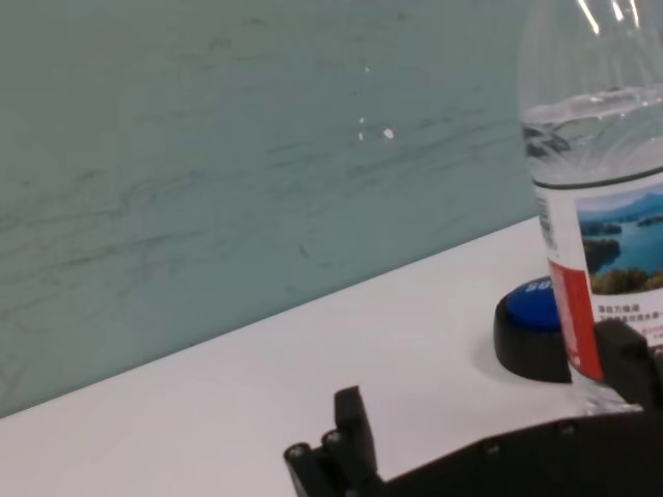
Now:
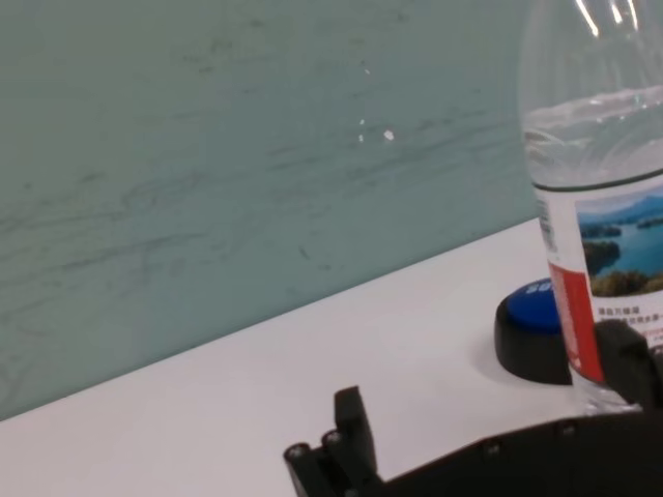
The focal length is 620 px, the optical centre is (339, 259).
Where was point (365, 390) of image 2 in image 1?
[364, 390]
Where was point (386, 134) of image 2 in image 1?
[386, 132]
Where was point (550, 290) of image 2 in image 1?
[550, 288]
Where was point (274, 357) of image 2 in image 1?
[273, 356]
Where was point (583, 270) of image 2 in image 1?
[583, 268]
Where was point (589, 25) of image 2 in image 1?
[590, 22]
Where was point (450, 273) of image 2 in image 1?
[449, 272]
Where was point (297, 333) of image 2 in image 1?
[297, 332]
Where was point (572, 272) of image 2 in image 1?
[572, 270]
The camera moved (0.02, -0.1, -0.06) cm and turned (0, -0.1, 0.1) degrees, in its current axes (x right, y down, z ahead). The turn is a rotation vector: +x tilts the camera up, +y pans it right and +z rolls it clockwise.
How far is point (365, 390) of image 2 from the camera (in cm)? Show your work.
In image 1: (364, 390)
Lens distortion: small
With the camera's turn undone = (364, 390) rotated by (0, 0.1, -0.1) degrees = (365, 390)
Parallax in x = 365 - 365 = 0 px, too small to triangulate
Depth by eye ≈ 39.4 cm
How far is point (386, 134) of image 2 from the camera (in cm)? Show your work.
In image 1: (386, 132)
Lens distortion: small
With the camera's turn undone = (386, 132) rotated by (0, 0.1, -0.1) degrees = (387, 132)
Parallax in y = 132 - 134 = -2 px, too small to triangulate
Depth by eye ≈ 55.6 cm
